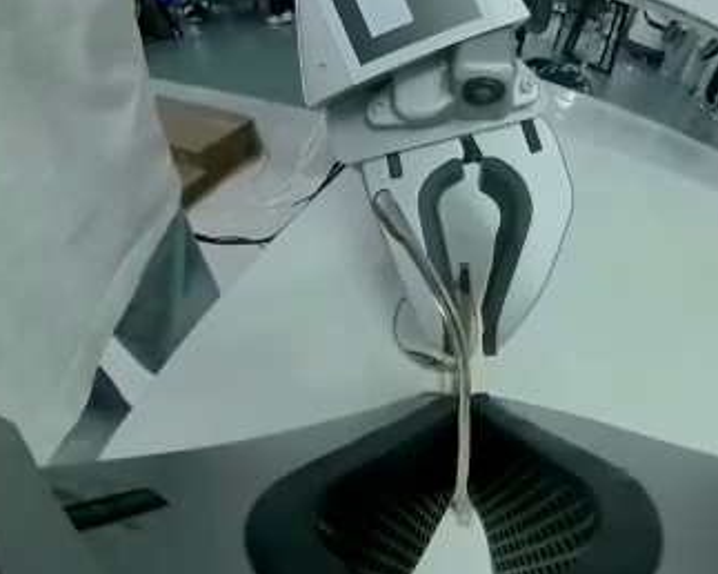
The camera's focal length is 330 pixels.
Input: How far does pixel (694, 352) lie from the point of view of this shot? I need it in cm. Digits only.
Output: 17.6
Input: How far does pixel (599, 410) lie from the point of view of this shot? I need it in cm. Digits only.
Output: 16.8
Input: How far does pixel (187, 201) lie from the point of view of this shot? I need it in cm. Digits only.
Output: 147.7
